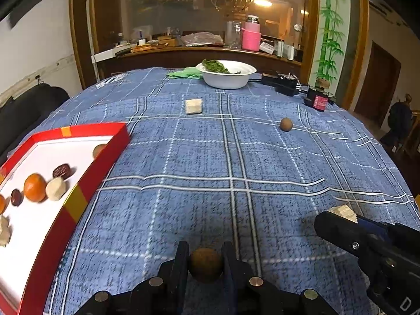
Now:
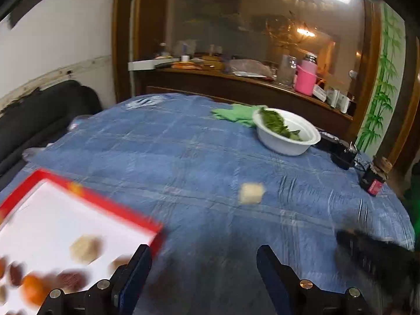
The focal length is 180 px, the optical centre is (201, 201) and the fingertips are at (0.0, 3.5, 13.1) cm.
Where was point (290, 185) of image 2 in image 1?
[228, 99]
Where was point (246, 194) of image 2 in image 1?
[188, 106]
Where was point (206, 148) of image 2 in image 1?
[161, 94]
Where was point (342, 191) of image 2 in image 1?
[278, 100]
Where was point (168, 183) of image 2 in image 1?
[133, 115]
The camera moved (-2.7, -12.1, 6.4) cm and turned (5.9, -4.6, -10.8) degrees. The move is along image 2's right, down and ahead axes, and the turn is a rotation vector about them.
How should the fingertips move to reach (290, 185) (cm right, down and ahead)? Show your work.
In image 1: (228, 99)
Lens distortion: too large to triangulate
Depth by eye: about 26.0 cm
Right of the camera: about 14.1 cm
Down from the camera: about -2.6 cm
From the fingertips = (right, down, depth) - fingertips = (14.1, -2.6, 26.0) - (0.0, 3.5, 13.1) = (14.1, -6.1, 12.9) cm
Between the fingers? no
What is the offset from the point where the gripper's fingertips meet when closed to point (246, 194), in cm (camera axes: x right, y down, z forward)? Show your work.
In image 1: (188, 106)
Lens distortion: too large to triangulate
Depth by eye: about 21.5 cm
Right of the camera = (x - centre x) * depth / focal length = (246 - 201) * 21.5 / 180 = 5.4 cm
Down from the camera = (y - centre y) * depth / focal length = (194 - 201) * 21.5 / 180 = -0.8 cm
From the fingertips = (right, down, depth) - fingertips = (5.4, -0.8, 21.5) - (0.0, 3.5, 13.1) = (5.4, -4.3, 8.4) cm
Between the fingers? no
